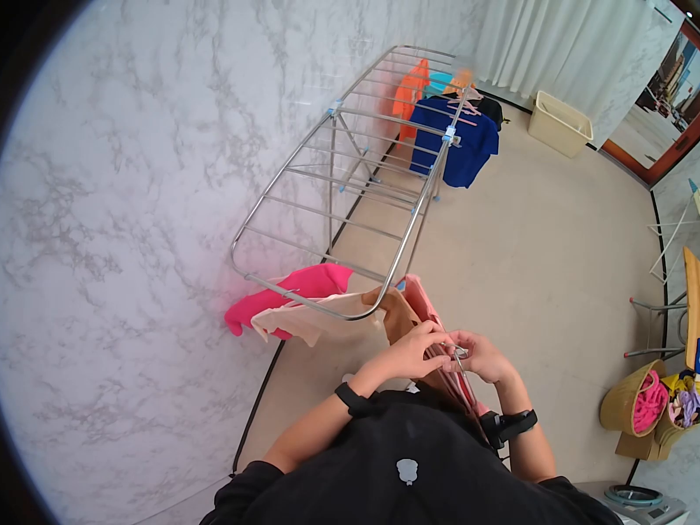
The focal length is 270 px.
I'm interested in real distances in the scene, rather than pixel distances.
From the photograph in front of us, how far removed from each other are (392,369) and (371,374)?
3.4cm

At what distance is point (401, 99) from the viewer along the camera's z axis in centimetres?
125.0

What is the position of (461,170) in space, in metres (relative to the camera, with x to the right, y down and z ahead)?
(0.612, -0.539, 1.379)

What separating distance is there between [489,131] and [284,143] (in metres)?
0.939

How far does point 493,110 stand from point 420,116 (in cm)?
41.6

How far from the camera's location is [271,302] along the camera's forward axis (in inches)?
29.34

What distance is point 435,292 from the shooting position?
156.1 centimetres

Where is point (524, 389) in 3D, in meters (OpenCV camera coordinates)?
(0.275, 0.205, 0.331)

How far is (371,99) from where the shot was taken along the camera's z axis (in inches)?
49.85

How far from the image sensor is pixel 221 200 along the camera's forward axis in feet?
2.257

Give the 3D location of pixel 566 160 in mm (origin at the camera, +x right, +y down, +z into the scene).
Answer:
(1946, -1017, 1762)

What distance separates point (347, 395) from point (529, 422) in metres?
0.303

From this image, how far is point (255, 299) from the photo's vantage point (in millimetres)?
749

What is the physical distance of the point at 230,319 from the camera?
2.659ft

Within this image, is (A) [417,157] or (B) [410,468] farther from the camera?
(A) [417,157]

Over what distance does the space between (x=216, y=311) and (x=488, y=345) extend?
32.27 inches

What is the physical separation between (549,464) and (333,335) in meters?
1.168

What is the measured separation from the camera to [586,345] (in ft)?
4.200

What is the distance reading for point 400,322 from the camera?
660 millimetres
